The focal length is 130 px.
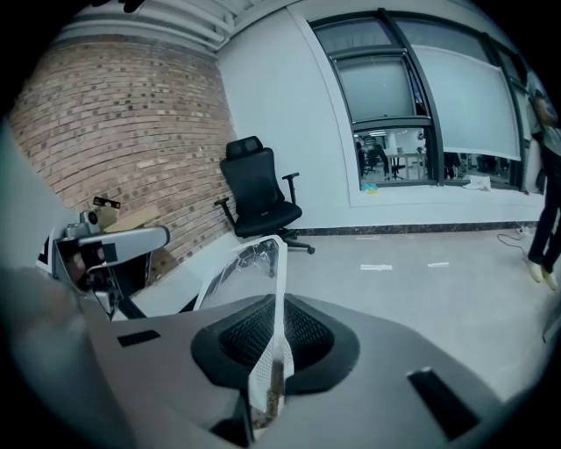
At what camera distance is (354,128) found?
103.3cm

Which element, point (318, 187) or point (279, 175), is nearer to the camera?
point (318, 187)

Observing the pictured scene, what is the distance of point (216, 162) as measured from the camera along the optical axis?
1101 millimetres

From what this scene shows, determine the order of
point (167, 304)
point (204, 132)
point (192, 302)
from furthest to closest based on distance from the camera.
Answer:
point (204, 132) → point (192, 302) → point (167, 304)

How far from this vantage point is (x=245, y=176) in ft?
3.90

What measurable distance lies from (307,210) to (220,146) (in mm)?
1111

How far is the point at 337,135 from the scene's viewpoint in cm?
93.2

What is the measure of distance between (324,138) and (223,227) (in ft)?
4.01

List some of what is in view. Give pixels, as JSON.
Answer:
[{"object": "clear tray", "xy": [252, 262]}]

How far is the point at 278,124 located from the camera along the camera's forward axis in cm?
107.5

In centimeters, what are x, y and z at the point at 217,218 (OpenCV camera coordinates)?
(-57.5, -10.0, 113.8)

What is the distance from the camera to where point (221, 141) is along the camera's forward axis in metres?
1.13

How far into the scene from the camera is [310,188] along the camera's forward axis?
1248 millimetres

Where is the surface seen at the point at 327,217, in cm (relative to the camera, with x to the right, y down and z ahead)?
(47.4, -12.1, 130.2)

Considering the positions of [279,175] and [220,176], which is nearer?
[220,176]

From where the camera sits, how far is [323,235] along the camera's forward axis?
55.33 inches

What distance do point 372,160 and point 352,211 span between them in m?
0.67

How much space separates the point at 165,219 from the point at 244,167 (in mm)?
809
